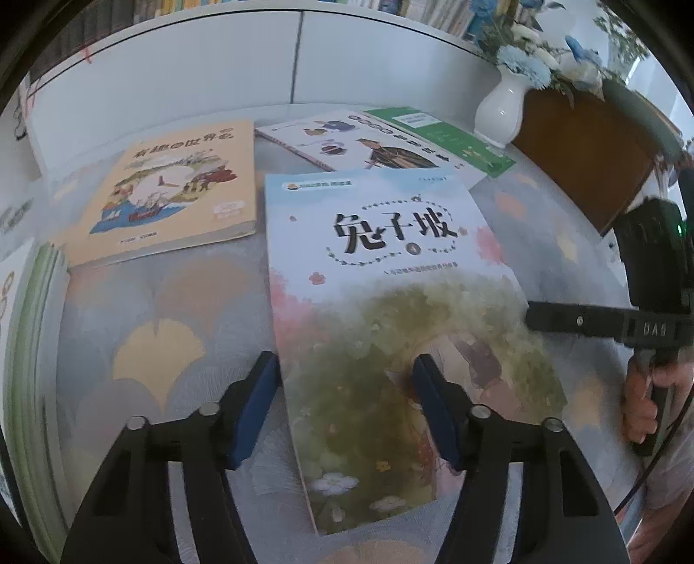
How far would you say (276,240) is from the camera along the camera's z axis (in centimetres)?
15.6

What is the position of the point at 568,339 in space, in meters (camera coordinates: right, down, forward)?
(0.175, 0.038, 0.151)

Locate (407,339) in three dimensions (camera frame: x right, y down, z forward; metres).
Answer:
(0.032, 0.025, 0.130)

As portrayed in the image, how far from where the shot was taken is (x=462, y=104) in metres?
0.426

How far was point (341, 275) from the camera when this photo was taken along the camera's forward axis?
0.146 meters

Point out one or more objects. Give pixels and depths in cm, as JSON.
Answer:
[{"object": "green booklet", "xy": [438, 135], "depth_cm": 33.3}, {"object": "white illustrated book", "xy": [368, 143], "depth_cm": 26.7}, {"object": "tabletop", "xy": [173, 313], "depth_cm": 12.1}, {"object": "cream-yellow picture book", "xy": [173, 186], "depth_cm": 17.4}]

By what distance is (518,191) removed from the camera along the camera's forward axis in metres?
0.276

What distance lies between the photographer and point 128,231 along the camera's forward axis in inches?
5.54

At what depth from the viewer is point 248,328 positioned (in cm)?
12.5

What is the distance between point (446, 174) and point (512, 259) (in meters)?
0.102

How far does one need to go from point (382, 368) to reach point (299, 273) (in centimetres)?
6.7

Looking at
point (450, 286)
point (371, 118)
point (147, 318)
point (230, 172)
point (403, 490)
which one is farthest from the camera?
point (371, 118)

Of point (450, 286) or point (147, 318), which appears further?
point (450, 286)

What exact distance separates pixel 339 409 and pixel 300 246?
9.4 centimetres

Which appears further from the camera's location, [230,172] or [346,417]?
[230,172]

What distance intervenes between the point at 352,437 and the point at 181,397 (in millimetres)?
79

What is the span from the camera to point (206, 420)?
6.5 cm

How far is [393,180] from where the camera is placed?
0.679ft
